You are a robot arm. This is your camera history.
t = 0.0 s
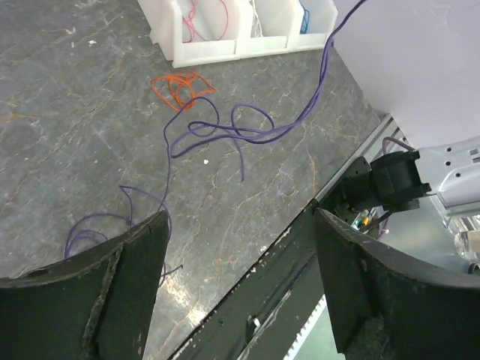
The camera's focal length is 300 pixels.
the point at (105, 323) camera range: 81 mm
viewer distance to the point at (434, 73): 614 mm
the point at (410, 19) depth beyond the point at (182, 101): 184 mm
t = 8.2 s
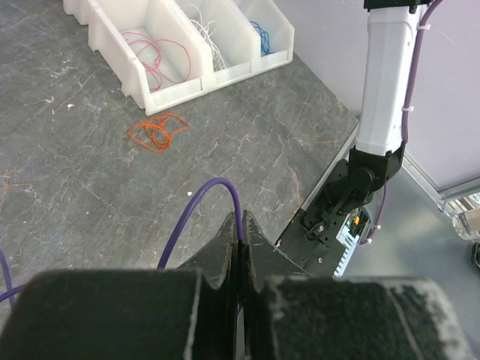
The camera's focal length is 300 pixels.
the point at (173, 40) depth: 477 mm
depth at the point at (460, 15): 535 mm
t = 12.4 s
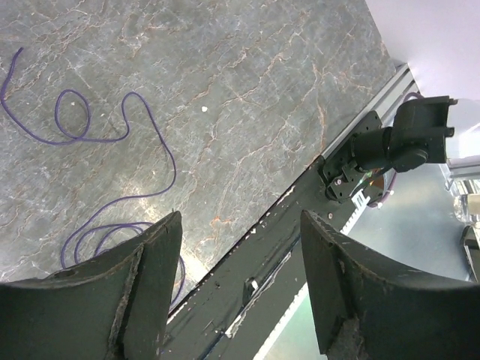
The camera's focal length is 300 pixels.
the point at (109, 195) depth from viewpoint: 278 mm
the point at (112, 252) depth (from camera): 93 mm
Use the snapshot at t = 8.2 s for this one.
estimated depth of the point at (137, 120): 440 mm
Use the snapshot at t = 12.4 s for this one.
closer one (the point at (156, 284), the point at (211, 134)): the point at (156, 284)
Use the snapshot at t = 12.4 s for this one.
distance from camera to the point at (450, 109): 370 mm
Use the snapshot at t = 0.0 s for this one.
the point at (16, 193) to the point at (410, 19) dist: 719 mm
